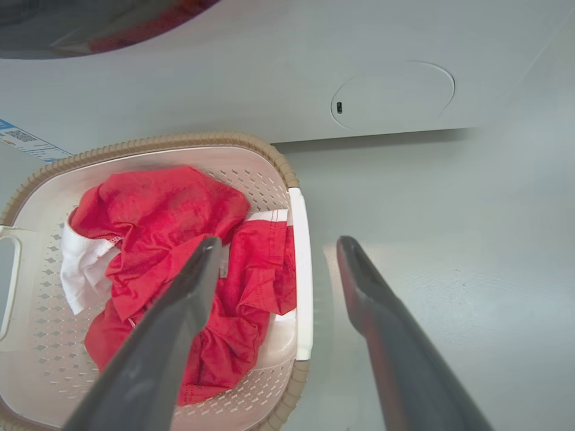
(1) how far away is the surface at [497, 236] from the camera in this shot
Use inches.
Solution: 11.6 inches
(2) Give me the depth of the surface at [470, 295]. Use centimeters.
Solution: 28.3 centimeters
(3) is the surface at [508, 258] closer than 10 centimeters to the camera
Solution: Nope
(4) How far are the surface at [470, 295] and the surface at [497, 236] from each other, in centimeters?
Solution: 6.7 centimeters
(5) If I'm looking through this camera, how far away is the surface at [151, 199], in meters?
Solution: 0.246 meters
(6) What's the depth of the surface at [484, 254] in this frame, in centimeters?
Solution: 29.3 centimeters
